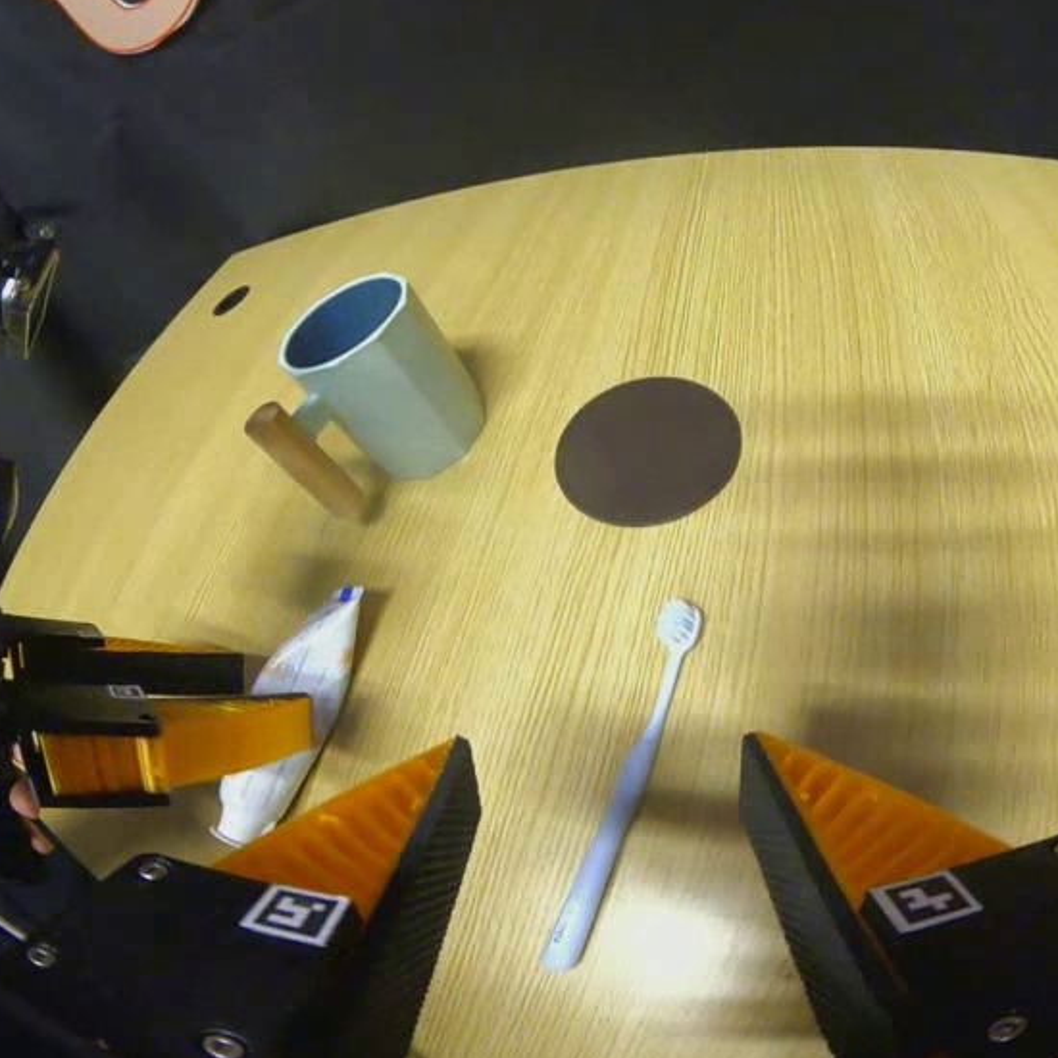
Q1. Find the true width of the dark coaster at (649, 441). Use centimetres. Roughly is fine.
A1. 8cm.

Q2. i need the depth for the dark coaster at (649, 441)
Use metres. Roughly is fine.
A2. 0.28m.

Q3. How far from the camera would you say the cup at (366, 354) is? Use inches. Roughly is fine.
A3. 9in.

